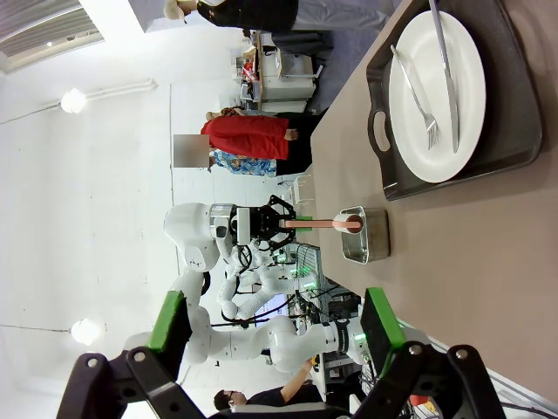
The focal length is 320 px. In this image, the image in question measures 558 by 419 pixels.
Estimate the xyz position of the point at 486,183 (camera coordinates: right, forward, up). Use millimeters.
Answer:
(261, 343, 39)

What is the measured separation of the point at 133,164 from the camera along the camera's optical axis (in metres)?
5.00

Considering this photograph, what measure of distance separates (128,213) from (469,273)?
17.480ft

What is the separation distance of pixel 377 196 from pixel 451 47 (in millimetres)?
401

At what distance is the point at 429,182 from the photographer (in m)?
0.47

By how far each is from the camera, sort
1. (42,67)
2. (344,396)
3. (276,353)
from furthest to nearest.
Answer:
(42,67) > (344,396) > (276,353)

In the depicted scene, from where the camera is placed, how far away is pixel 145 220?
496.2 centimetres

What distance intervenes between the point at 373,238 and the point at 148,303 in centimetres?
504.4

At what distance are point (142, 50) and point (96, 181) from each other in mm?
2341

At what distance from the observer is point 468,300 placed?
38.6 cm

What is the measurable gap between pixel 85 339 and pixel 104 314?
0.77 metres

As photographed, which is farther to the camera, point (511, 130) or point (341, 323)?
point (341, 323)

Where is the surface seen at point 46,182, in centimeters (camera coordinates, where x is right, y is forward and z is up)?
(-421.7, 456.1, 56.7)

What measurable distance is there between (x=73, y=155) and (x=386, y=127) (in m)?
5.78

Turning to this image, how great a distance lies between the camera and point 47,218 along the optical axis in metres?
4.50

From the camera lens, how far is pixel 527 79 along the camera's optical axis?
24.2cm

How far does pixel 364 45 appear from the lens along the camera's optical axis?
2.86m

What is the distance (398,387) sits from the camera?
0.262 ft

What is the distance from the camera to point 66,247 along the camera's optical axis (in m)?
4.54

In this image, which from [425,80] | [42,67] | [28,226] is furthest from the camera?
[28,226]

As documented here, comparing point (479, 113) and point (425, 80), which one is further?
point (425, 80)

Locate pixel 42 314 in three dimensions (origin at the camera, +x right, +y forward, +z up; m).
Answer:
(-4.175, 4.198, -1.750)

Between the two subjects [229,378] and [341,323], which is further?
[229,378]
